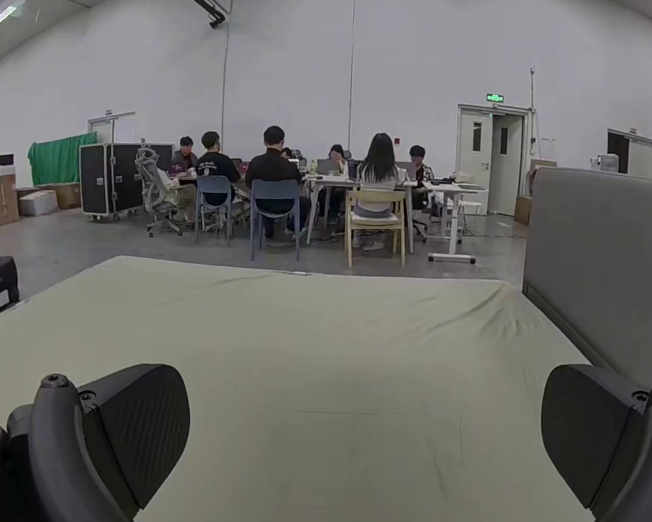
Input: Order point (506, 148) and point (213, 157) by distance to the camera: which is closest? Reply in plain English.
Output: Looks like point (213, 157).
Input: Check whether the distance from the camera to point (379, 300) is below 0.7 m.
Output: No.
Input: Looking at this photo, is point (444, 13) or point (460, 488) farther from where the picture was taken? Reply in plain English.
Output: Point (444, 13), I'd say.
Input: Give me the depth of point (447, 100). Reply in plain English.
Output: Approximately 5.07 m.
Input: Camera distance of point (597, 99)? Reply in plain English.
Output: Approximately 4.44 m.
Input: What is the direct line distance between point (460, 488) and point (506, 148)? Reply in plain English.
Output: It's about 6.66 m.
